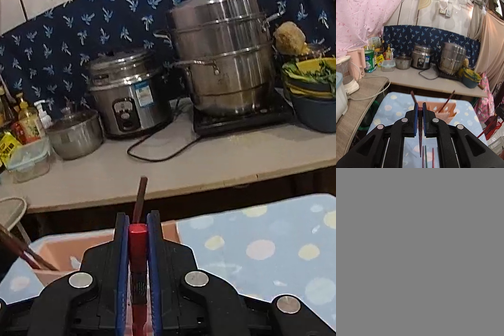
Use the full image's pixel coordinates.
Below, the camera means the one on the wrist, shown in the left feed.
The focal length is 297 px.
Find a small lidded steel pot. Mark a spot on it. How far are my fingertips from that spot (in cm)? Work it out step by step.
Where the fingertips would meet: pixel (141, 231), depth ≈ 12.9 cm
Small lidded steel pot: pixel (75, 134), depth ≈ 91.6 cm
Ahead = object depth - fingertip depth = 91.6 - 12.9 = 78.7 cm
Right of the fingertips ≈ -20.2 cm
Down from the fingertips ≈ -8.4 cm
Distance = √(ahead² + right² + down²) = √(78.7² + (-20.2)² + (-8.4)²) = 81.7 cm
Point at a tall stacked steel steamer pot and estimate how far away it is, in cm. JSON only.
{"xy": [223, 52], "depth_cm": 69.5}
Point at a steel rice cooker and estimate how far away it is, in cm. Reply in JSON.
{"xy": [127, 95], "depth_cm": 88.8}
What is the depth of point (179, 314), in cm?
6.6
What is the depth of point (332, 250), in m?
0.370
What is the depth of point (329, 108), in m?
0.587
